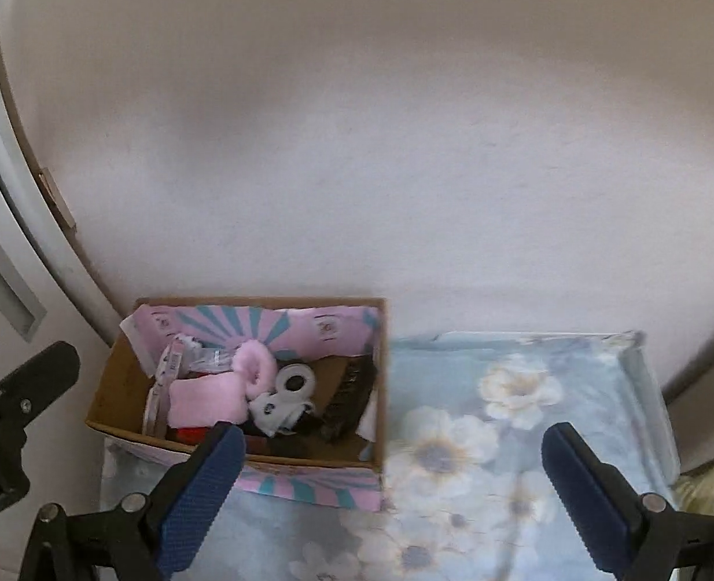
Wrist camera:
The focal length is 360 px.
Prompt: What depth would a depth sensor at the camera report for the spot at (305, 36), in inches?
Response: approximately 7.4 inches

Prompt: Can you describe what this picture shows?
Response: Dark gripper fingers reach over a blue floral surface beside a pale wall, where an open box holds a jumble of small pink, white and dark items.

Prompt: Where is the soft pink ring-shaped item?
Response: It is in the open cardboard box, next to a soft pink block-like item.

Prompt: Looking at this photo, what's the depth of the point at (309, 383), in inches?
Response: approximately 13.8 inches

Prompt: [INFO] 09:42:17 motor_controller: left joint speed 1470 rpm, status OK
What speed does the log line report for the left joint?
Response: 1470 rpm

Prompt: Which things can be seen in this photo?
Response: There is an open cardboard box of small items, a floral-patterned surface, a pale wall and dark gripper parts.

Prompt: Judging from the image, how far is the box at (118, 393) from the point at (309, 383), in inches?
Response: approximately 9.1 inches

